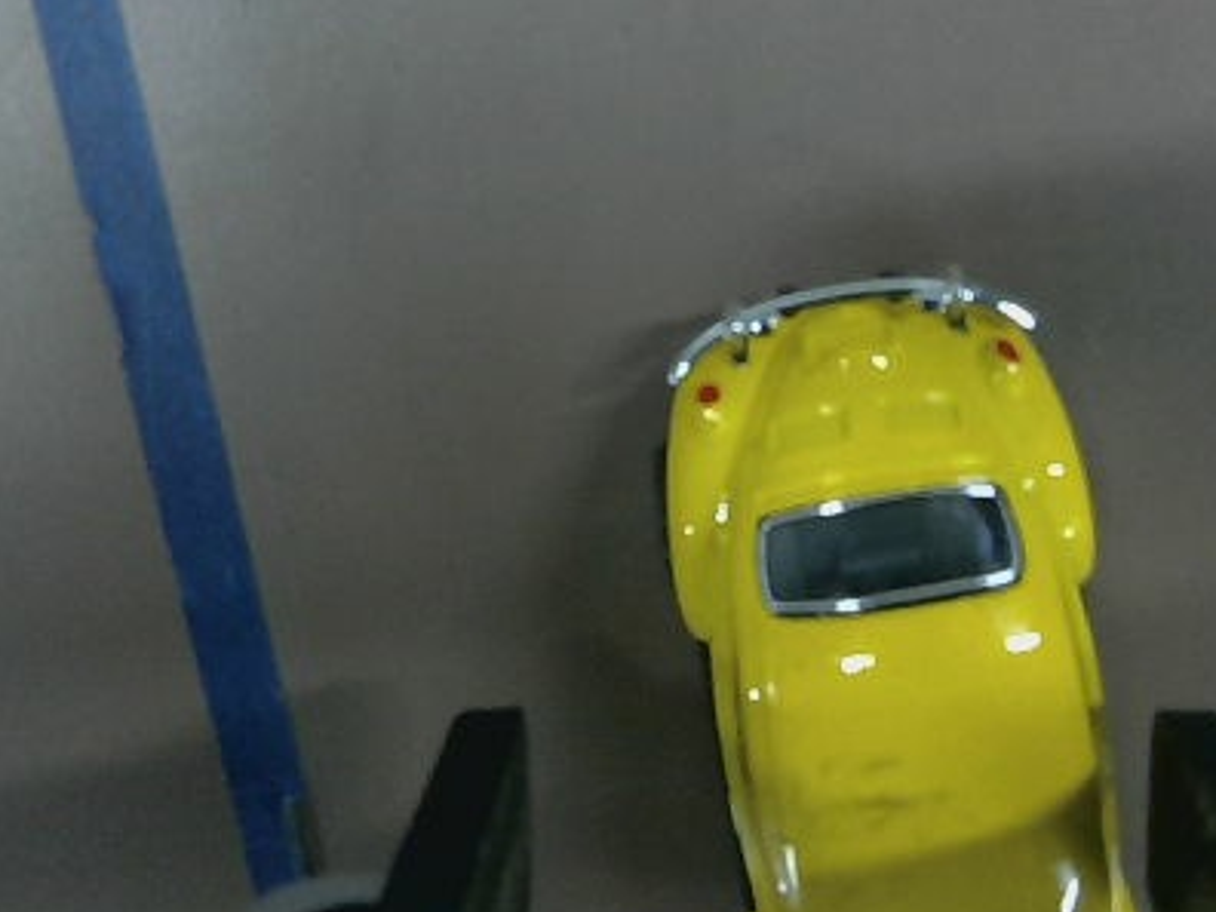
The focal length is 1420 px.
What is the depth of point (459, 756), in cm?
14.1
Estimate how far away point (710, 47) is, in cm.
17.1
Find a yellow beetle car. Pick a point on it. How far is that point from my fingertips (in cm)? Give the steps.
Where the fingertips would meet: pixel (830, 779), depth ~ 16.0 cm
Yellow beetle car: pixel (879, 517), depth ~ 14.5 cm
Forward = object depth - fingertip depth = 14.5 - 16.0 = -1.5 cm
Right of the fingertips ~ 0.4 cm
Down from the fingertips ~ -3.2 cm
Total distance = sqrt(forward**2 + right**2 + down**2) = sqrt((-1.5)**2 + 0.4**2 + (-3.2)**2) = 3.6 cm
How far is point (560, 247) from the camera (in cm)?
17.5
